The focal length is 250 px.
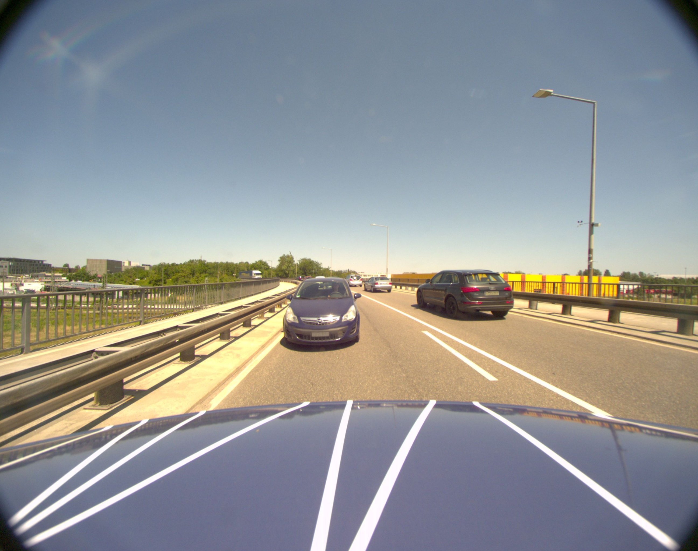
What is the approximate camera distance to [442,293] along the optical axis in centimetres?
873

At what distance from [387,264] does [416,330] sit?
28.7 m

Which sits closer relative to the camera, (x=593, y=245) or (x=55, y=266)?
(x=593, y=245)

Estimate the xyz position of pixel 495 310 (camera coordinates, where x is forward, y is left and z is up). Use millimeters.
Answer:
(6708, -3970, -884)

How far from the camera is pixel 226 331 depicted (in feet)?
16.0

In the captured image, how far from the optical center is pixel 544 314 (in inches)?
348

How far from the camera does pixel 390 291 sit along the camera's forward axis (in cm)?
2075

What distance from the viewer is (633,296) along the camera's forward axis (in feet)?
27.3

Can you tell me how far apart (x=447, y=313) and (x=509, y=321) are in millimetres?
2562

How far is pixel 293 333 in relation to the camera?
4.81m

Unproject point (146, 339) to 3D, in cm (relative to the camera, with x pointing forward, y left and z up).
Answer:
(576, 478, -143)

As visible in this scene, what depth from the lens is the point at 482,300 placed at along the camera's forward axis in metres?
6.85

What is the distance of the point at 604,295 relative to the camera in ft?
30.1

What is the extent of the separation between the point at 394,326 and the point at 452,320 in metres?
2.22

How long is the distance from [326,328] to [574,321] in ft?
26.1

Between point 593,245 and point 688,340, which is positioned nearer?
point 688,340

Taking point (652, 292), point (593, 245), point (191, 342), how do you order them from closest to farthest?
point (191, 342) → point (652, 292) → point (593, 245)

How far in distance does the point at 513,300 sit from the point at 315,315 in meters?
5.73

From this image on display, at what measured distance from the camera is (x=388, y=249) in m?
35.6

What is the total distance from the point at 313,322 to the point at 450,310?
5360mm

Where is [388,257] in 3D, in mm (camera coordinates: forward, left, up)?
(35521, -5540, 3070)

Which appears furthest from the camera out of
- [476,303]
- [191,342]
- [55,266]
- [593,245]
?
[55,266]

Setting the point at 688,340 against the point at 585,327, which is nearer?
the point at 688,340
